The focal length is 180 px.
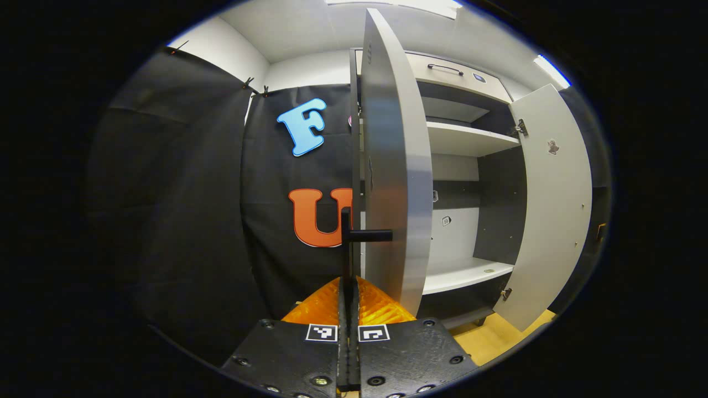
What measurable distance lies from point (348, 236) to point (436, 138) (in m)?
0.415

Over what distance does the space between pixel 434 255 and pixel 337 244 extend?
412 mm

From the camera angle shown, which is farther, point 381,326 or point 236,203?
point 236,203

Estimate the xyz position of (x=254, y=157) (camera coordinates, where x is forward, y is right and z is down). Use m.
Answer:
(0.723, -0.465, -0.237)

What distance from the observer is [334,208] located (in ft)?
2.475

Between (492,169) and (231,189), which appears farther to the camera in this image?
(231,189)

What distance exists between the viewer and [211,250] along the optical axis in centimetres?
50.9

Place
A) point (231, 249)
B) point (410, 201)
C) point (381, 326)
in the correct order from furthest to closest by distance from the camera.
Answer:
point (231, 249), point (410, 201), point (381, 326)

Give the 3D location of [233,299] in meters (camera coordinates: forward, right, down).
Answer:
(0.544, -0.535, 0.504)

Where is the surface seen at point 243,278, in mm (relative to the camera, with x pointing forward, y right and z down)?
(631, -501, 405)

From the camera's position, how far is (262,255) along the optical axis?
0.737 metres

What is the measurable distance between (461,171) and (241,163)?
3.130 feet

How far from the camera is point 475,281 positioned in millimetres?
346

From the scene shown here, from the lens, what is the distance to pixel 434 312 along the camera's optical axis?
47.2 cm

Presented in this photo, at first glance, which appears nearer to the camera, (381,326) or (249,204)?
(381,326)

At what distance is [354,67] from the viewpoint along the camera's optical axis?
0.298 metres

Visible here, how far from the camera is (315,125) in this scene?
0.751m

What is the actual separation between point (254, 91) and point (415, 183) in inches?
41.93

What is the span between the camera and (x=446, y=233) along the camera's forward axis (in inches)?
23.56

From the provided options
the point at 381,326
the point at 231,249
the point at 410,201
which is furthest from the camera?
the point at 231,249

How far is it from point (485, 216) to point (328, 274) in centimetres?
73.3

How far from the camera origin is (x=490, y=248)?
18.91 inches

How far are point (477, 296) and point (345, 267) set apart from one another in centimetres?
67.1
